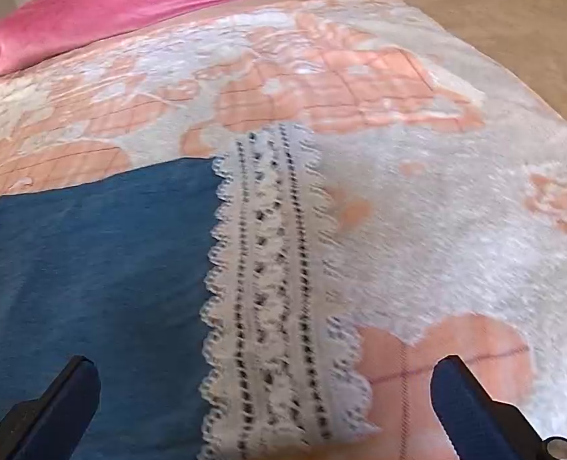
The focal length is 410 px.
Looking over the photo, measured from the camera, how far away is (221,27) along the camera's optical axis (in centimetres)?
60.4

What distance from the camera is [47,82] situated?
2.066 ft

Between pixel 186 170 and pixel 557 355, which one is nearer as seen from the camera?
pixel 557 355

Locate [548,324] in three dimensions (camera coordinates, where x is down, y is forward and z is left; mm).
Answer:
(41, 156, -122)

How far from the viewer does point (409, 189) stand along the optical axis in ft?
0.780

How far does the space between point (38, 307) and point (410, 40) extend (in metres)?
0.435

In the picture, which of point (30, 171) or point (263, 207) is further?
point (30, 171)

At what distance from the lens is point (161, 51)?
1.886 ft

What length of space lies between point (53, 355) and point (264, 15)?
576 mm

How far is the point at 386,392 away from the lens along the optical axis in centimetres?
15.5

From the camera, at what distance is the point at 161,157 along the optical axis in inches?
13.23

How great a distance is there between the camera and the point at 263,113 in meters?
0.350

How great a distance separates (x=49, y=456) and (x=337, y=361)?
0.125 m

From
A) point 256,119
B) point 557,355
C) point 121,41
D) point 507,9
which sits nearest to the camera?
point 557,355

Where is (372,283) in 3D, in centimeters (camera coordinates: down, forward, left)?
(2.5, 19.3, -4.3)

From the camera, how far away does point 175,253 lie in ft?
0.754

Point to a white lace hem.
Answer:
(269, 319)
